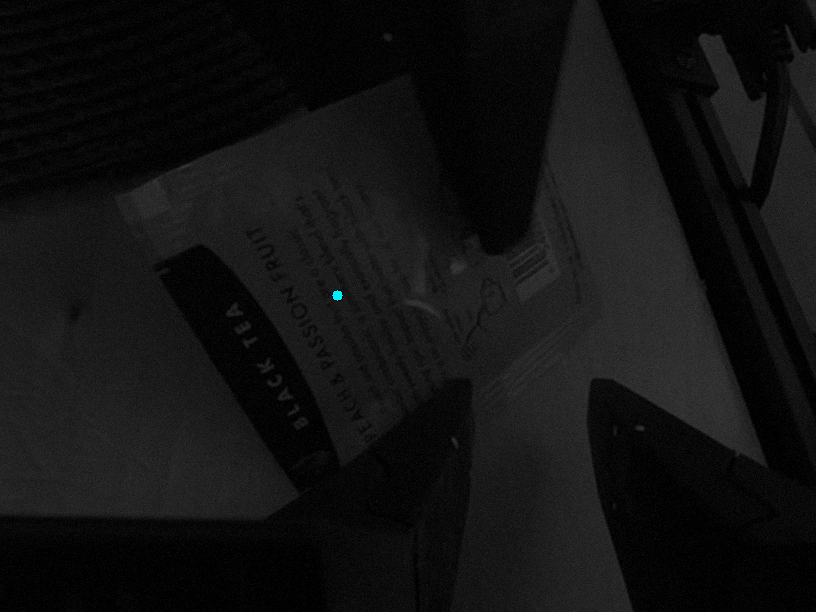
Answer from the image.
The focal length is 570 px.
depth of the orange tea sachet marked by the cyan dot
9.2 centimeters

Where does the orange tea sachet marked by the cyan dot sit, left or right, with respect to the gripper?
left

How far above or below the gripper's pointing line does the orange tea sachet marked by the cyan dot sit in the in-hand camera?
up by 2.5 centimeters

